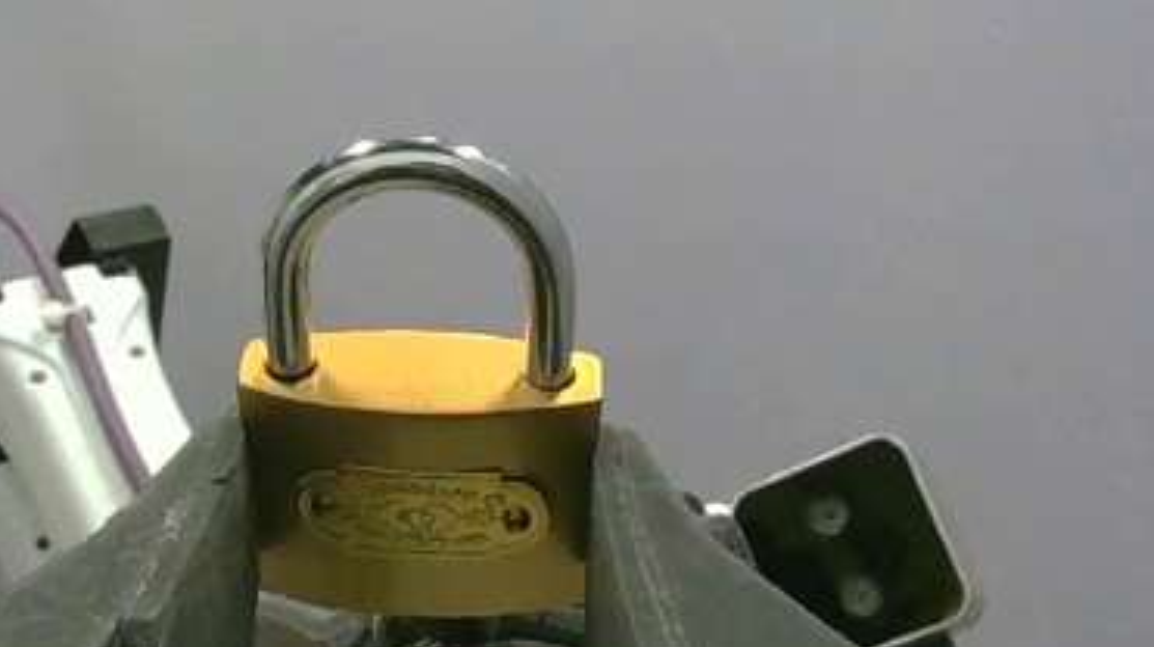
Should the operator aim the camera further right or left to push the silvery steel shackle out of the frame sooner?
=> right
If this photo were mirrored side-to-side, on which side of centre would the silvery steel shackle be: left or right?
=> right
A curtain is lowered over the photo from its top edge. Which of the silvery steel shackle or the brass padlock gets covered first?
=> the silvery steel shackle
